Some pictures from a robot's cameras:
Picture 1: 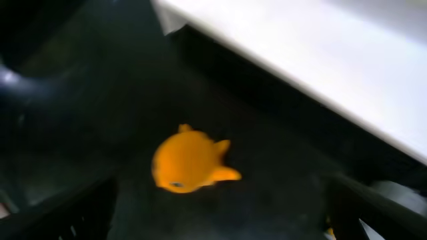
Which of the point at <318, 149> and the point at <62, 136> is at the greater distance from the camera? The point at <62, 136>
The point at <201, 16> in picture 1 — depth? 0.327 m
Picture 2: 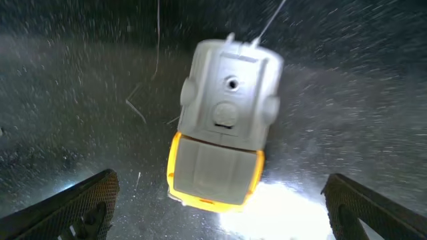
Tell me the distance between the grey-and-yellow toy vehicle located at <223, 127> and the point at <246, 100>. 0.016 m
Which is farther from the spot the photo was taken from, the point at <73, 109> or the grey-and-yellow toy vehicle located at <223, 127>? The point at <73, 109>
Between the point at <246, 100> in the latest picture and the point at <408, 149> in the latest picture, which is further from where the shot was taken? The point at <408, 149> in the latest picture
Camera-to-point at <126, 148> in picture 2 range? 0.173 m
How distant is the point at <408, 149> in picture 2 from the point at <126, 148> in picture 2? 0.217 m
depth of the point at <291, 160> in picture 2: 0.167 m
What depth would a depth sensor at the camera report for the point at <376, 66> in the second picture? 0.164 m
